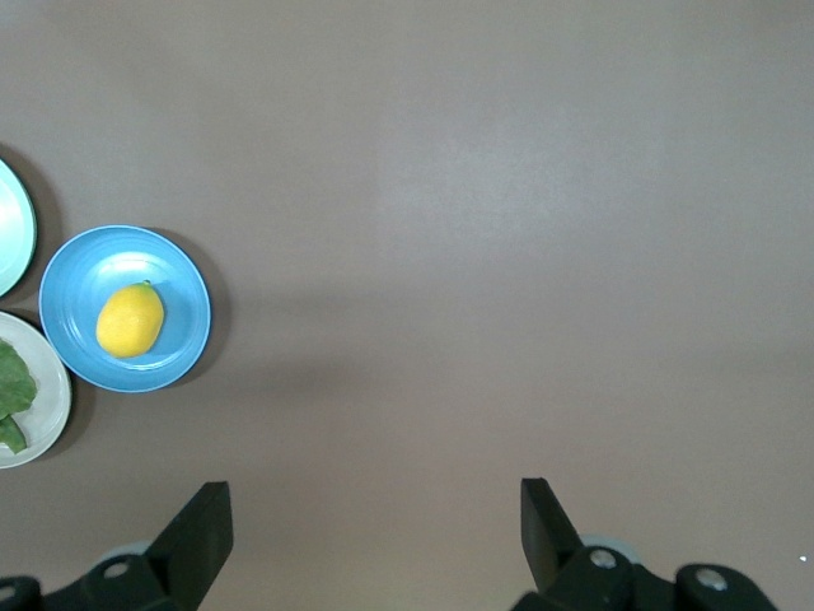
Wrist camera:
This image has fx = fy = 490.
If only a small saucer is free to put one down on, which would fit on it more easily, the blue plate near (111, 257) or the lemon? -> The lemon
If the robot must push one through a tight opening, which is the safer choice, the blue plate near (111, 257) or the lemon? -> The lemon
